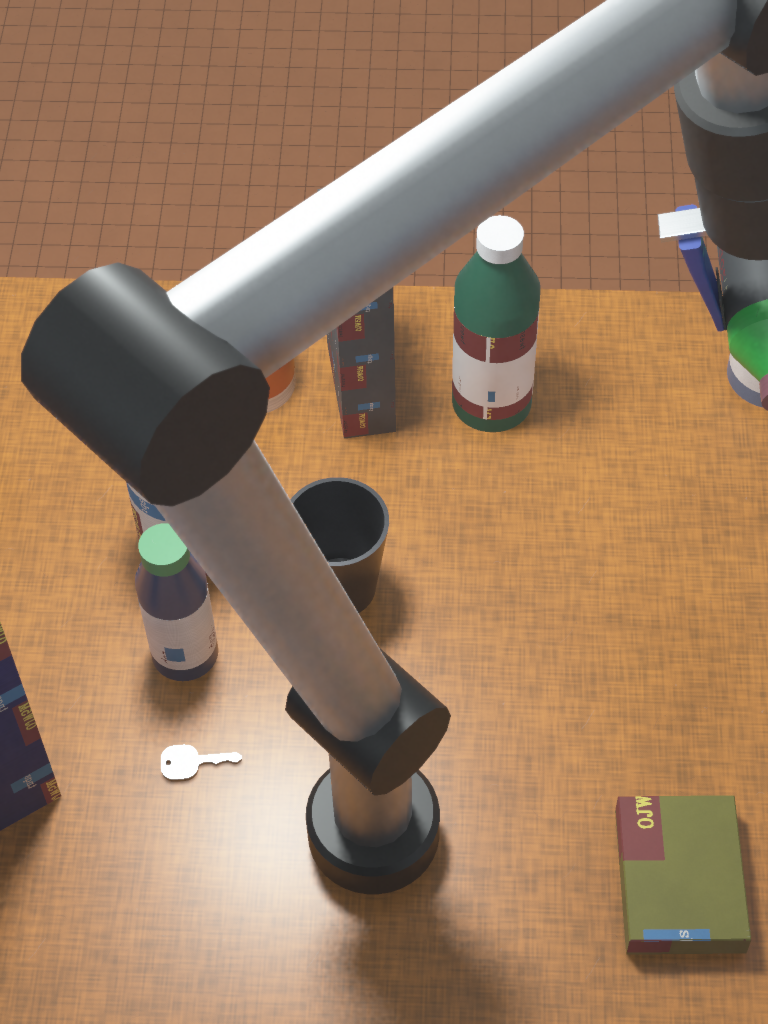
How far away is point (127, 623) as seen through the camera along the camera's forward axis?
4.235ft

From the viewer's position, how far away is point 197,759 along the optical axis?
1229mm

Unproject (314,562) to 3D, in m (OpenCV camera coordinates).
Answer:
(-0.031, 0.022, 0.859)

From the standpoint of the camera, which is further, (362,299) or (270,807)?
(270,807)

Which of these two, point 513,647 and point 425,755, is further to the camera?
point 513,647

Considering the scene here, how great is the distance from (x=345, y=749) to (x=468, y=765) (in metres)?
0.202

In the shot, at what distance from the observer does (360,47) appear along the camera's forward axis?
2469mm

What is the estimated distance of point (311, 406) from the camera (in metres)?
1.390

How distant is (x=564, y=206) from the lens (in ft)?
7.582

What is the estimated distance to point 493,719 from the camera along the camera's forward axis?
4.088 feet

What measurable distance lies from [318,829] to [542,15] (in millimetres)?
1587

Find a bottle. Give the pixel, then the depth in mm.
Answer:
(495, 330), 1280 mm

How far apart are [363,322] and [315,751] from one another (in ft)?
0.921

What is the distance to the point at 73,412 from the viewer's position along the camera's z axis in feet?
2.276

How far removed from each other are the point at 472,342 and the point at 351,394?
9.4cm

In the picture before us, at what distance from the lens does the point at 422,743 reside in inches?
41.77

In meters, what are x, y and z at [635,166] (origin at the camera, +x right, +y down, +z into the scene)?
(0.305, -0.418, 2.346)

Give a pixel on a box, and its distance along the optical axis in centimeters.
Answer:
(681, 875), 116.0 centimeters

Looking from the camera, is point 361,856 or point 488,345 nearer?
point 361,856
